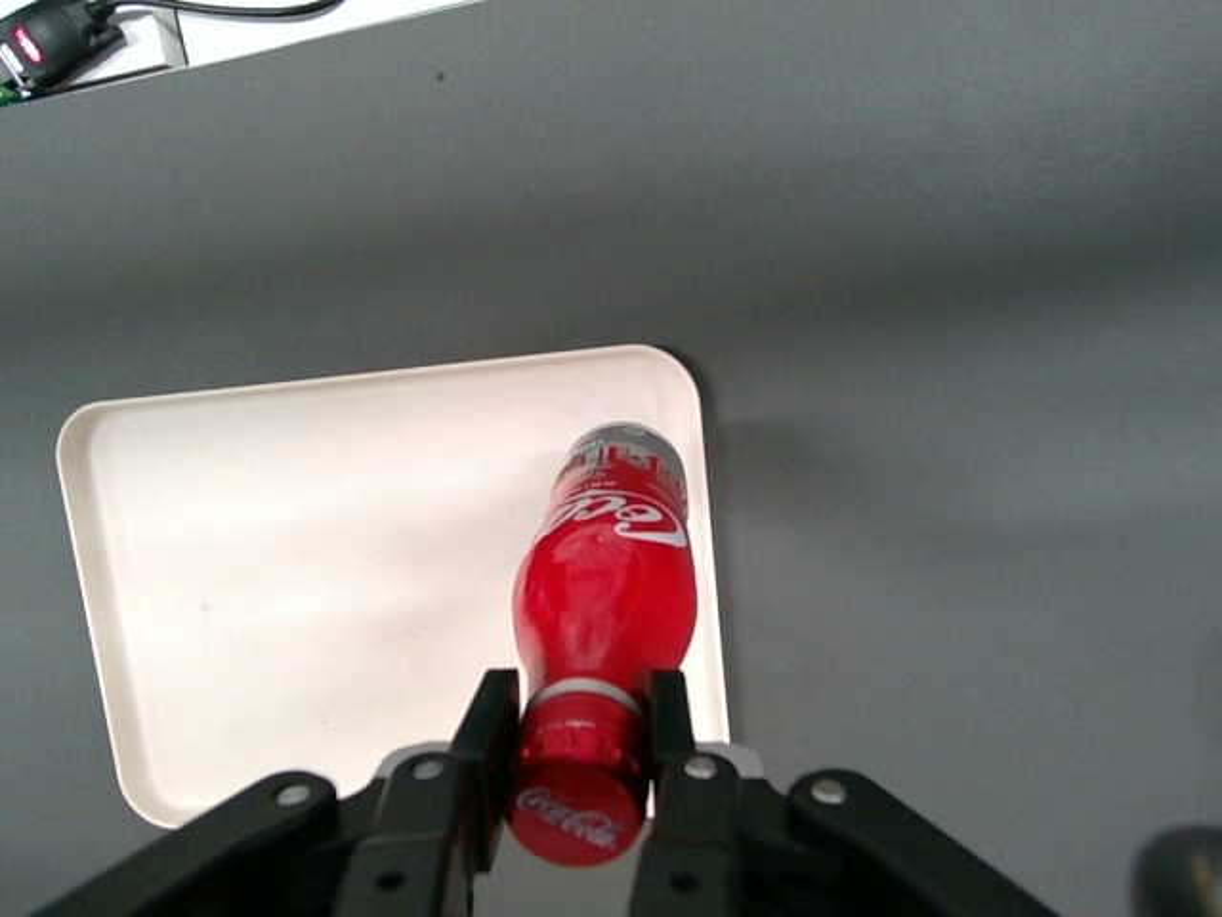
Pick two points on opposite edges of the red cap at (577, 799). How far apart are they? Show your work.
Actual size ≈ 2.9 cm
Endpoints: (566, 865), (595, 695)
Size in the image = √((595 - 566)² + (865 - 695)²) = 172 px
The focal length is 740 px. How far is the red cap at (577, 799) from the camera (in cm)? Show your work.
Depth = focal length × actual size / size in the image = 740 × 2.9 / 172 = 12.5 cm
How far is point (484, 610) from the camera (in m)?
0.419
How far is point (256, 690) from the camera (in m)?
0.441
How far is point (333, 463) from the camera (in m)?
0.417
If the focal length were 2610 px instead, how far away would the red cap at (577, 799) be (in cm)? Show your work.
Depth = focal length × actual size / size in the image = 2610 × 2.9 / 172 = 44.0 cm
